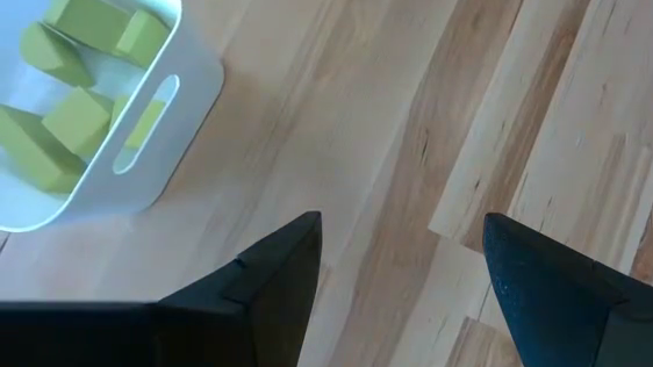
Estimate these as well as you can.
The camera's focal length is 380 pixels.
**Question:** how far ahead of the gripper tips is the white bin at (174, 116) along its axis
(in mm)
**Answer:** I'd say 117 mm.

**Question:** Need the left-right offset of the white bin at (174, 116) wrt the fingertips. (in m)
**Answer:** 0.126 m to the left.

